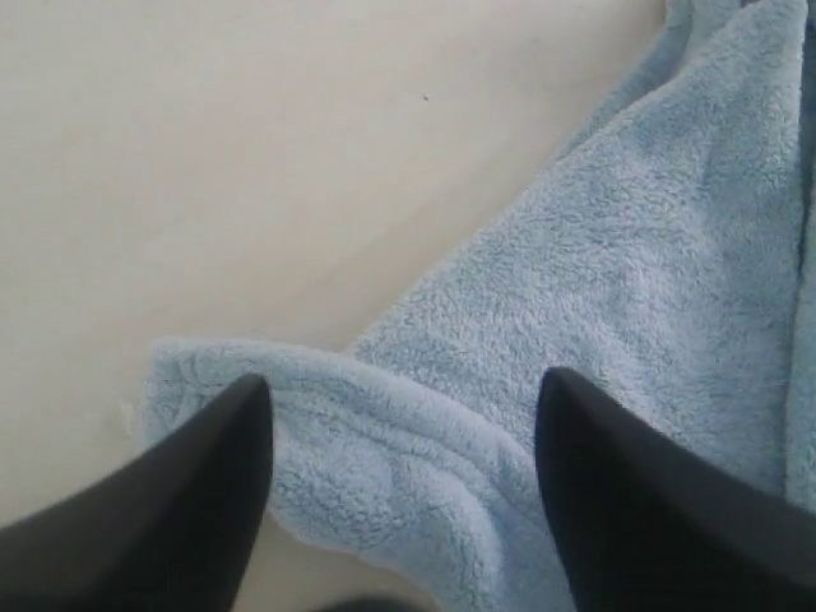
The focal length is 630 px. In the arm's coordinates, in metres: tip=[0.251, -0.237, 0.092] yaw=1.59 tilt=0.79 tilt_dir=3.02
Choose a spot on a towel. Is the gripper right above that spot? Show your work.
Towel: at (612, 293)
Spot straight below the gripper: (376, 487)
Gap right in the picture ≈ 0.097 m
Gap up in the picture ≈ 0.078 m
Picture right, in the arm's axes = (cos(yaw), sin(yaw)) = (cos(1.59), sin(1.59)) = (-0.019, 1.000)
Picture up, in the arm's axes = (-sin(yaw), cos(yaw)) = (-1.000, -0.019)
Move = gap right × picture right + gap up × picture up = 0.097 × (-0.019, 1.000) + 0.078 × (-1.000, -0.019) = (-0.080, 0.096) m
Goal = tip + move = (0.251, -0.237) + (-0.080, 0.096) = (0.171, -0.141) m
Distance to move = √((-0.080)² + 0.096²) = 0.125 m
Lined up (within 0.02 m)? 0.125 ≥ 0.02, so no
